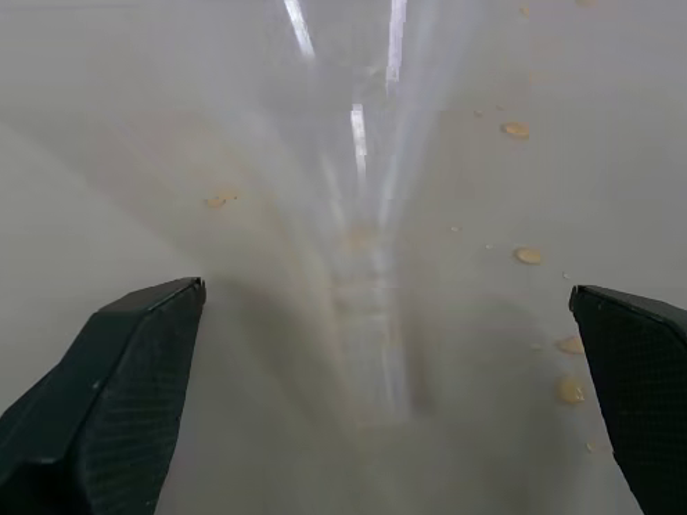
1. Compute the depth of the surface at x=177, y=183 in camera coordinates. Measure in inches.
It's roughly 4.9 inches from the lens.
2. Q: distance between the surface at x=531, y=366 and the surface at x=215, y=356? Measure in inches.
Just about 2.3 inches.
3. I need the actual distance from the surface at x=290, y=393 to the surface at x=24, y=409, not the on-screen one. Measure in inches.
About 1.8 inches, straight-line.
4. Do you think the surface at x=290, y=393 or the surface at x=647, y=327 is closer to the camera?
The surface at x=647, y=327 is closer to the camera.
5. Would you say the surface at x=190, y=338 sits under 2 inches away from the camera?
Nope
